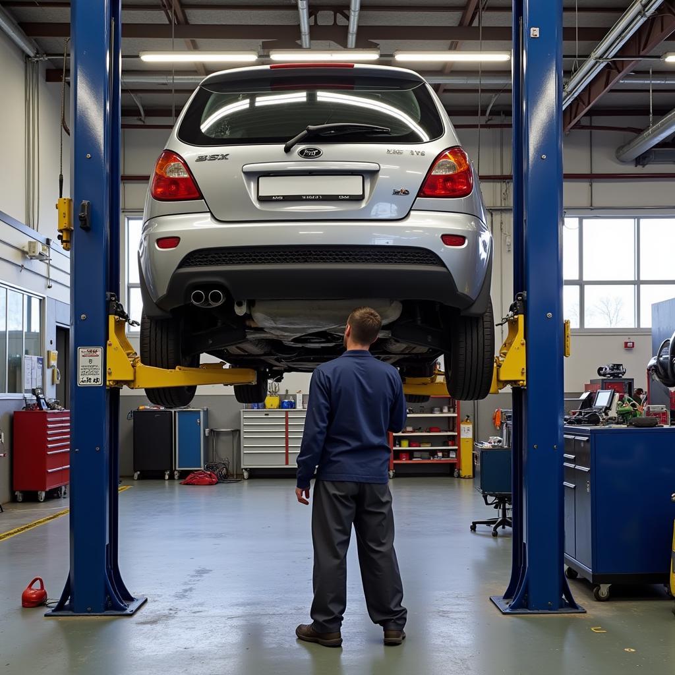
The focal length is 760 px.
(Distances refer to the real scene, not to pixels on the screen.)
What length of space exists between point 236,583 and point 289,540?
59.5 inches

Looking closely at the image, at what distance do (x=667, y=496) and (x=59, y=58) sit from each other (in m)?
9.63

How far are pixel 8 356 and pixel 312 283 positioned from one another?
7061 millimetres

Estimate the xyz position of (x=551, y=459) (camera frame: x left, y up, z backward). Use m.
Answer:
(-1.05, -0.60, -3.73)

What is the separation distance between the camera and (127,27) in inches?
364

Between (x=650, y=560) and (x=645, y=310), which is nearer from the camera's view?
(x=650, y=560)

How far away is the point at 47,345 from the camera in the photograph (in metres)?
10.1

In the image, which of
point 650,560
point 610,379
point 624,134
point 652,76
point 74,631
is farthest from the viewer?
point 624,134

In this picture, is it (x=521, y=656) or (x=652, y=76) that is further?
(x=652, y=76)

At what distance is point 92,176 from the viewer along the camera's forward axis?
369cm

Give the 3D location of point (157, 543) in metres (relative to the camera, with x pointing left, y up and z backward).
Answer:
(1.44, -1.65, -6.04)

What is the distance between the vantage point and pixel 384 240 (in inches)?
113

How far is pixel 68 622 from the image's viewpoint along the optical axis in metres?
3.61

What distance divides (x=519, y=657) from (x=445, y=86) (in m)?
10.1

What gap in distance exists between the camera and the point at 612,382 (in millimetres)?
8969

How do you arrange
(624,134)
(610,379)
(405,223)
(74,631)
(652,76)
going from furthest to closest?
(624,134) → (652,76) → (610,379) → (74,631) → (405,223)

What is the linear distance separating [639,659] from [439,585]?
156cm

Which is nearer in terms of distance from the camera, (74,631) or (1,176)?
(74,631)

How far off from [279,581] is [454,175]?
2807 mm

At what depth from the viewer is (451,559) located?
17.6 feet

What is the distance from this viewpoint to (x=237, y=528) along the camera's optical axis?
6762 mm

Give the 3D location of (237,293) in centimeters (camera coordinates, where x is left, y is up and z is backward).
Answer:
(39, 17, -295)

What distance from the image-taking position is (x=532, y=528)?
373 centimetres
